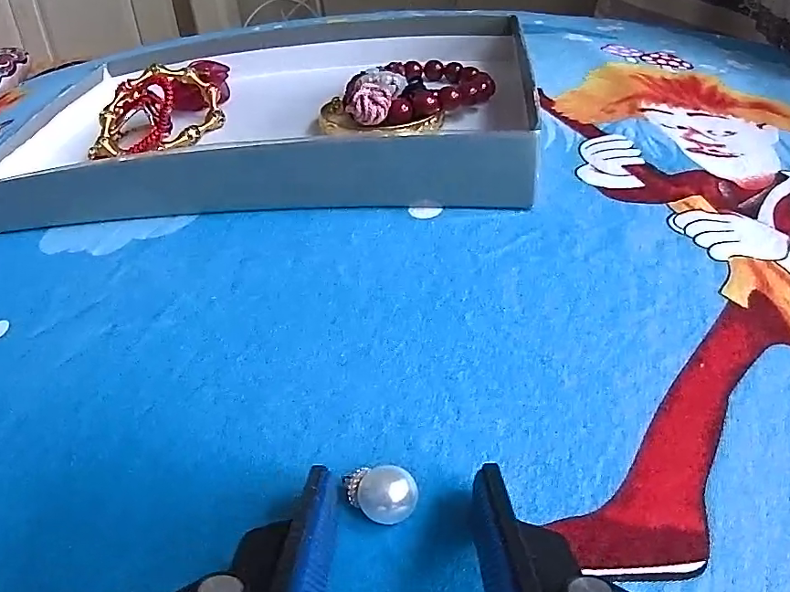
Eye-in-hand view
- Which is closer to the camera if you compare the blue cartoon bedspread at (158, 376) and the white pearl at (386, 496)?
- The white pearl
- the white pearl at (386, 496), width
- 1.4 cm
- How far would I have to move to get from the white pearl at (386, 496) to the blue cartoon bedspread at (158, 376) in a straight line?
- 8.8 cm
